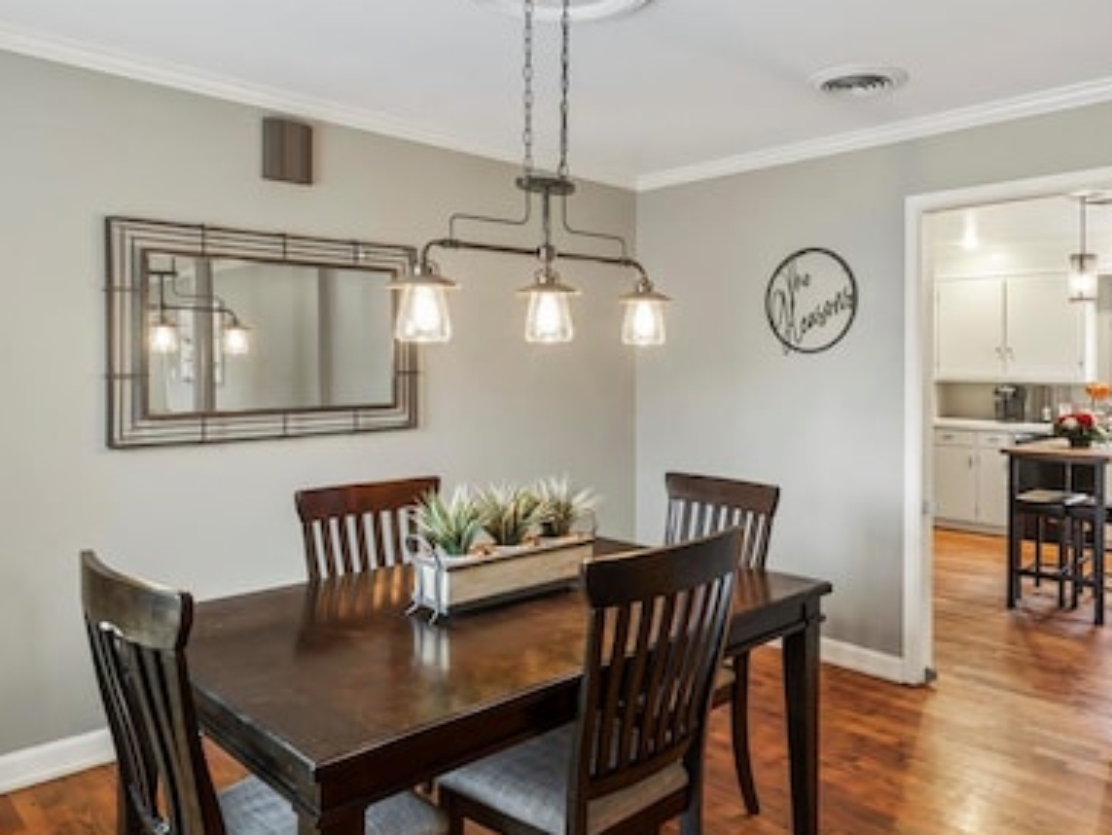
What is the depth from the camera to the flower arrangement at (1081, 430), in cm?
507.8
